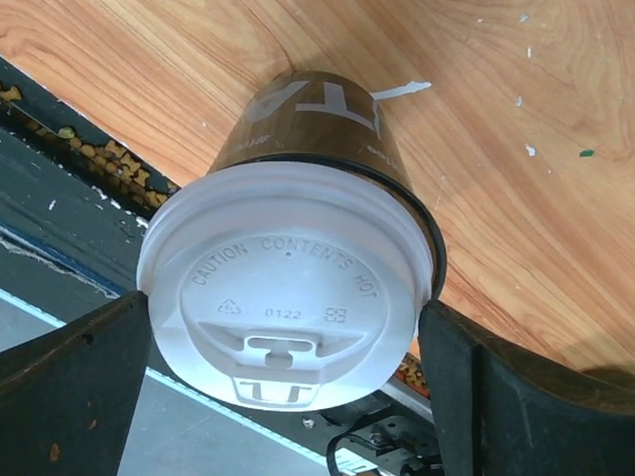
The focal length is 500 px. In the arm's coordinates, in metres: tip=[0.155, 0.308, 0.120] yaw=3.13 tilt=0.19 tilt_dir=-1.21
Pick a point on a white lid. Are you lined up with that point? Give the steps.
White lid: at (285, 263)
Where the gripper would land: (282, 302)
Error right in the picture ≈ 0.004 m
Error up in the picture ≈ 0.028 m
Picture right, in the arm's axes = (cos(yaw), sin(yaw)) = (cos(3.13), sin(3.13)) = (-1.000, 0.012)
Picture up, in the arm's axes = (-sin(yaw), cos(yaw)) = (-0.012, -1.000)
Move = error right * picture right + error up * picture up = 0.004 * (-1.000, 0.012) + 0.028 * (-0.012, -1.000) = (-0.004, -0.028) m
Goal = tip + move = (0.155, 0.308) + (-0.004, -0.028) = (0.151, 0.280) m
Distance to move = sqrt((-0.004)^2 + (-0.028)^2) = 0.028 m
Lined up (within 0.02 m)? 0.028 >= 0.02, so no
